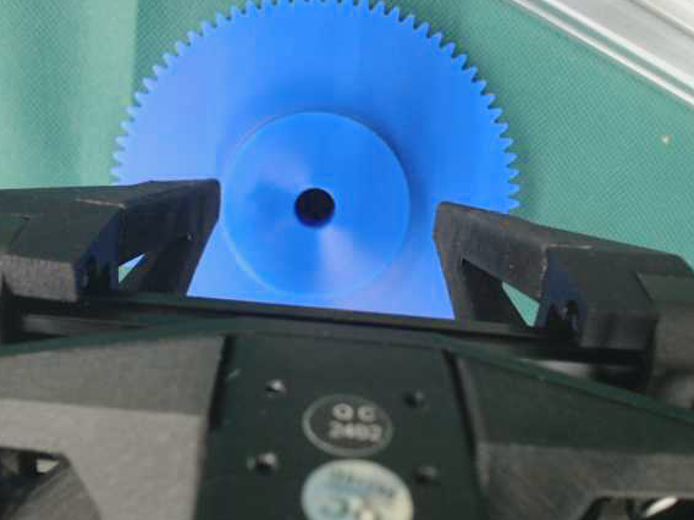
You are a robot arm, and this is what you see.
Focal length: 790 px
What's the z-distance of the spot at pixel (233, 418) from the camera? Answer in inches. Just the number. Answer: 3.4
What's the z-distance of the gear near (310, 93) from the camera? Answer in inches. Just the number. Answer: 8.9
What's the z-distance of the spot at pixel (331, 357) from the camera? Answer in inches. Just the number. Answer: 3.8
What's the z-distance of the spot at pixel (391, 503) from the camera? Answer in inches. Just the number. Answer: 3.0
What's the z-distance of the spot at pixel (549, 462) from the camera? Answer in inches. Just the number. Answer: 3.5
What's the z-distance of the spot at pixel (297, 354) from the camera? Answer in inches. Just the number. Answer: 3.8
